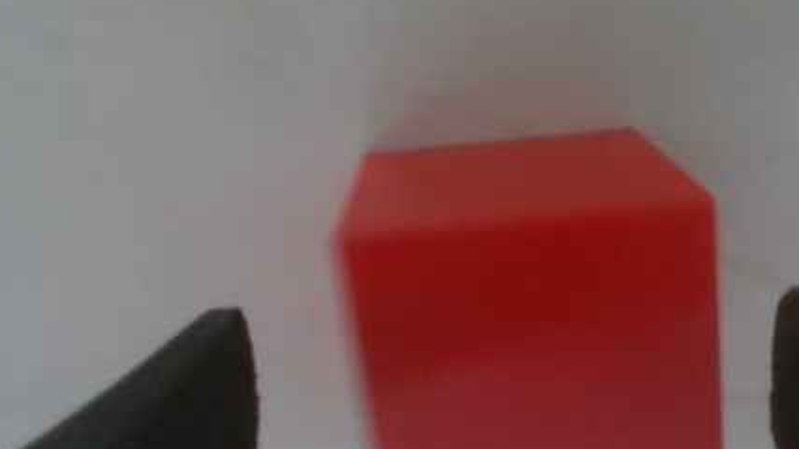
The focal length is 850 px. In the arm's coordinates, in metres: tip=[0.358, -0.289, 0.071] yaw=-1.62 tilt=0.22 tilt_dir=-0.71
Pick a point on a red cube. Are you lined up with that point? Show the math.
Red cube: pixel (532, 309)
Spot straight below the gripper: (519, 363)
Offset right in the image ≈ 0.003 m
Offset up in the image ≈ 0.008 m
Image right, in the arm's axes = (cos(yaw), sin(yaw)) = (cos(-1.62), sin(-1.62)) = (-0.049, -0.999)
Image up, in the arm's axes = (-sin(yaw), cos(yaw)) = (0.999, -0.049)
Move = offset right × image right + offset up × image up = 0.003 × (-0.049, -0.999) + 0.008 × (0.999, -0.049) = (0.008, -0.003) m
New position = tip + move = (0.358, -0.289) + (0.008, -0.003) = (0.366, -0.292) m
Length of the move = √(0.008² + (-0.003)²) = 0.009 m
Lined up (within 0.02 m)? 0.009 < 0.02, so yes
